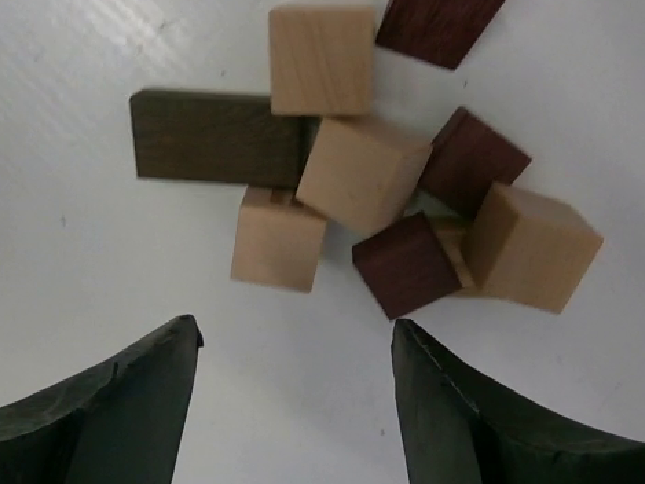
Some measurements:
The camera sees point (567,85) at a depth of 19.0 cm.
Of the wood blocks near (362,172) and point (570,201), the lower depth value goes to the wood blocks near (362,172).
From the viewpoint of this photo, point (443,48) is 17.8 cm away.
